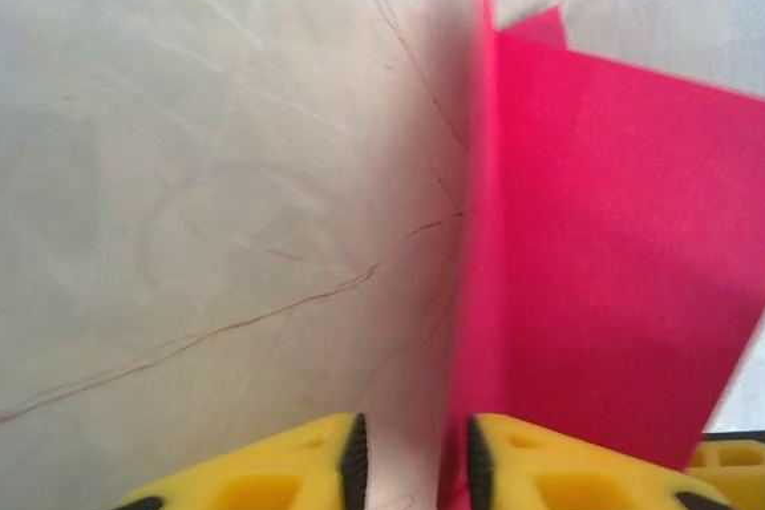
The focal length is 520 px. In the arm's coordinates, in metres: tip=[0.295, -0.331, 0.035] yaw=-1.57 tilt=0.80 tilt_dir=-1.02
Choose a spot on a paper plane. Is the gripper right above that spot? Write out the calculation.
Paper plane: at (619, 256)
Where the gripper would land: (362, 413)
Gap right in the image ≈ 0.050 m
Gap up in the image ≈ 0.030 m
Image right, in the arm's axes = (cos(yaw), sin(yaw)) = (cos(-1.57), sin(-1.57)) = (0.001, -1.000)
Image up, in the arm's axes = (-sin(yaw), cos(yaw)) = (1.000, 0.001)
Move = gap right * image right + gap up * image up = 0.050 * (0.001, -1.000) + 0.030 * (1.000, 0.001) = (0.030, -0.050) m
New position = tip + move = (0.295, -0.331) + (0.030, -0.050) = (0.325, -0.381) m
Distance to move = sqrt(0.030^2 + (-0.050)^2) = 0.058 m
Lined up (within 0.02 m)? 0.058 >= 0.02, so no
